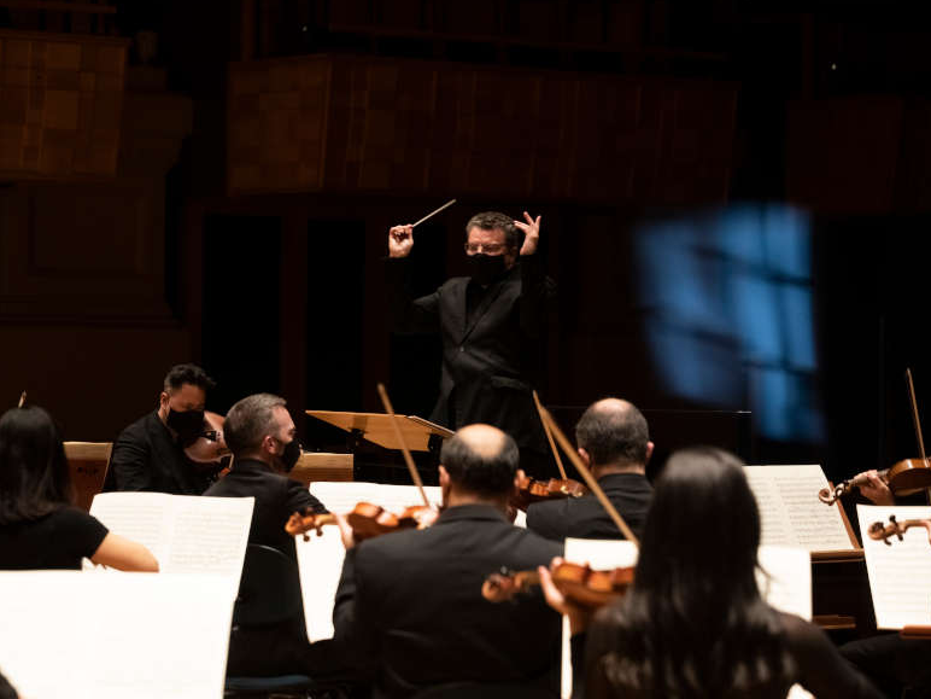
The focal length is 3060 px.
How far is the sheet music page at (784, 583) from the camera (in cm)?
675.8
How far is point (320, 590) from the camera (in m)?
8.812
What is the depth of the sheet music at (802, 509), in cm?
1015.6
